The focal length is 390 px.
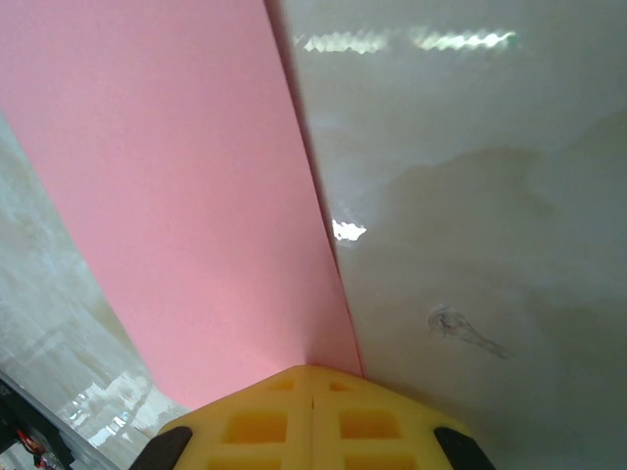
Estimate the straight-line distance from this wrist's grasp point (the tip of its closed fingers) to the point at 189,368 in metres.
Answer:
0.05

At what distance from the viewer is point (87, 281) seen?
0.14 meters

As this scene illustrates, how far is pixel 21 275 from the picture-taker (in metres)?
0.18

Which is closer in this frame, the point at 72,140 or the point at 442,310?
the point at 442,310

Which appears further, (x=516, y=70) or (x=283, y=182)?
(x=283, y=182)

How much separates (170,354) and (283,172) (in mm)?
89

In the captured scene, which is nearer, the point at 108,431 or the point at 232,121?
the point at 232,121

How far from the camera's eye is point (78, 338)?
0.18 metres

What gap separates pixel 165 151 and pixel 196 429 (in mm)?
55

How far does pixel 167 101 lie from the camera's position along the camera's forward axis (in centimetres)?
7.5

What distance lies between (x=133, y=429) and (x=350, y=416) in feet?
0.57

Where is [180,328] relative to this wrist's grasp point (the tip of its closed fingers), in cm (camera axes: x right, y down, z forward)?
(-4.1, -0.8, 2.3)

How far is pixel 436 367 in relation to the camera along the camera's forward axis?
0.07 m

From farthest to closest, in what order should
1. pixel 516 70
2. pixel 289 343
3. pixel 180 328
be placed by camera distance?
pixel 180 328 > pixel 289 343 > pixel 516 70

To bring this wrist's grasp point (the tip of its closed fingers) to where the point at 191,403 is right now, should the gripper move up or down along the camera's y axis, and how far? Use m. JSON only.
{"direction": "down", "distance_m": 0.024}

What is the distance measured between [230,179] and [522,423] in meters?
0.07

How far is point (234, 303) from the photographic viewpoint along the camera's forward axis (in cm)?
9.4

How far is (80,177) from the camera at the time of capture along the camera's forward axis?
108 mm

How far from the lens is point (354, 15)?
0.163ft

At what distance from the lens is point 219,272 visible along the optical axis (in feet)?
0.30

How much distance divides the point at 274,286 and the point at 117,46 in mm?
58

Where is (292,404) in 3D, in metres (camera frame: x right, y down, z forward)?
(-0.004, 0.030, 0.070)

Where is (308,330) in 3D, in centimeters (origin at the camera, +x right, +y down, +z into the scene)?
(-0.1, 2.0, 8.4)

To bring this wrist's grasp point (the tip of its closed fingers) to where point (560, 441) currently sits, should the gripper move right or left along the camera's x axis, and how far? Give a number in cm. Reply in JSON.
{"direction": "right", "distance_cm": 3.9}

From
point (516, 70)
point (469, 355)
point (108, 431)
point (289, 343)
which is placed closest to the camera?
point (516, 70)

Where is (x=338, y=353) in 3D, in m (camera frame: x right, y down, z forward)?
(0.005, 0.024, 0.082)

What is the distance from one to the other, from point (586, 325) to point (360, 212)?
0.116ft
